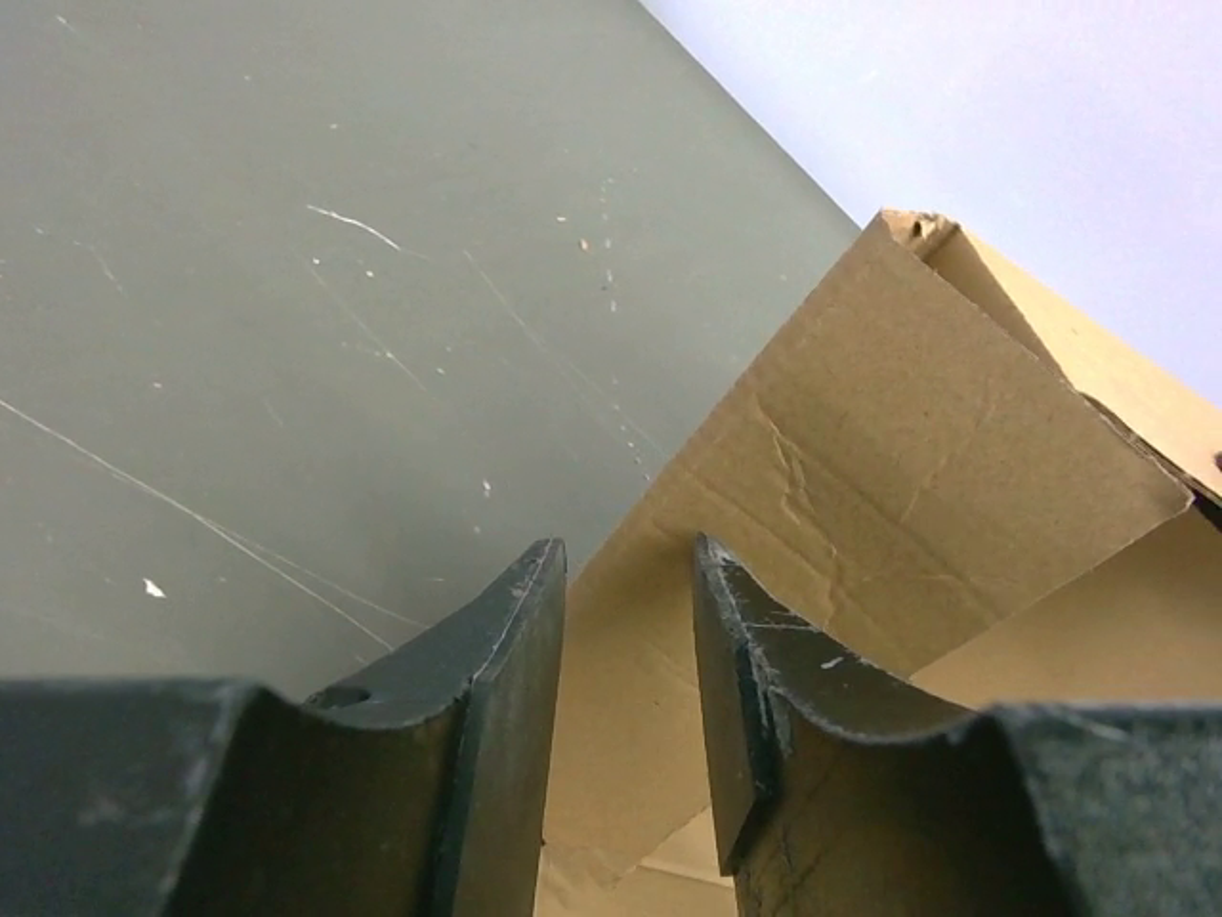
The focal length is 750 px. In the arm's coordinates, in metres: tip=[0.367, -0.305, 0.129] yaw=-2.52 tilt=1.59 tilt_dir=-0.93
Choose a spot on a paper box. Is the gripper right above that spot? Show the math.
Paper box: at (860, 480)
Spot straight below the gripper: (584, 597)
Error right in the picture ≈ 0.031 m
Error up in the picture ≈ 0.007 m
Picture right, in the arm's axes = (cos(yaw), sin(yaw)) = (cos(-2.52), sin(-2.52)) = (-0.813, -0.582)
Picture up, in the arm's axes = (-sin(yaw), cos(yaw)) = (0.582, -0.813)
Move = error right × picture right + error up × picture up = 0.031 × (-0.813, -0.582) + 0.007 × (0.582, -0.813) = (-0.021, -0.024) m
New position = tip + move = (0.367, -0.305) + (-0.021, -0.024) = (0.346, -0.329) m
Distance to move = √((-0.021)² + (-0.024)²) = 0.032 m
Lined up (within 0.02 m)? 0.032 ≥ 0.02, so no
